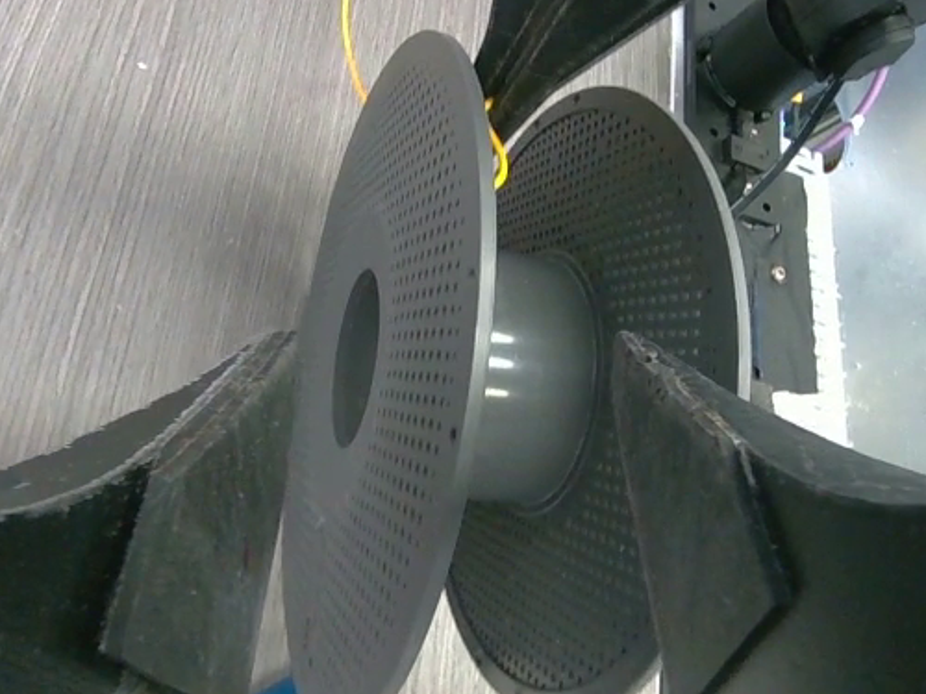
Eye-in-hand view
Using top-left origin pixel coordinates, which of the dark grey perforated spool at column 612, row 189 or the perforated flange at column 399, row 309 has the maximum vertical coordinate?

The perforated flange

If only the right half of the picture were kept, would the dark grey perforated spool at column 612, row 189 be cropped out?

No

